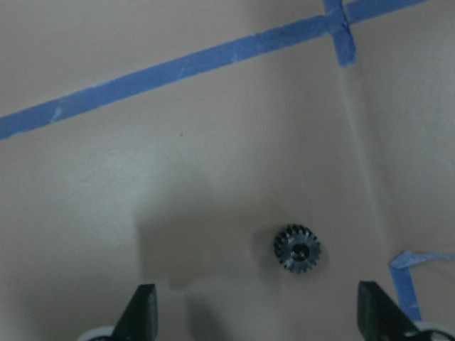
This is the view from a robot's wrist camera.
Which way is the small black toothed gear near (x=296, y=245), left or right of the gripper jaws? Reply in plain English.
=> Right, as far as I can tell.
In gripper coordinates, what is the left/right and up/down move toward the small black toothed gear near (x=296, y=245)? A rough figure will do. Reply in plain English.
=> The gripper should go 21 mm to the right and 20 mm up.
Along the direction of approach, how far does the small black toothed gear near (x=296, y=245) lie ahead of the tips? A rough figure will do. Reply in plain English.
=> Estimated 7 mm.
